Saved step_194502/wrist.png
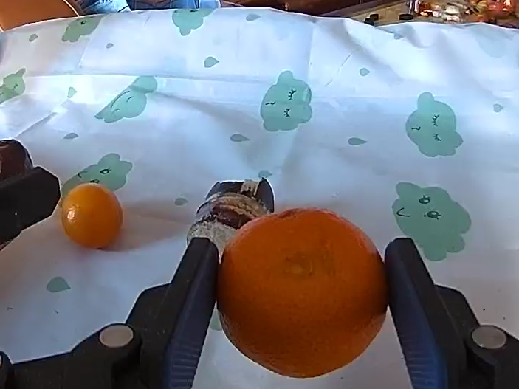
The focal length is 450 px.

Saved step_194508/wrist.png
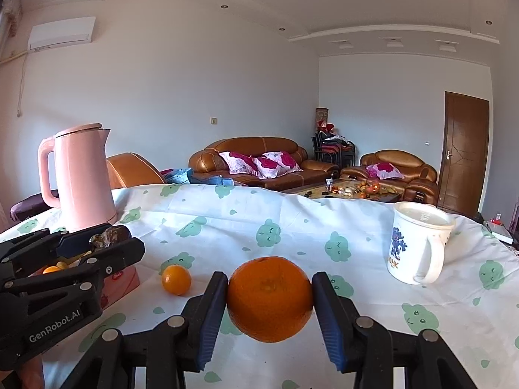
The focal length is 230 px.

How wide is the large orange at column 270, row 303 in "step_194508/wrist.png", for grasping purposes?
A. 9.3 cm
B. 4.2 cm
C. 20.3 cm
B
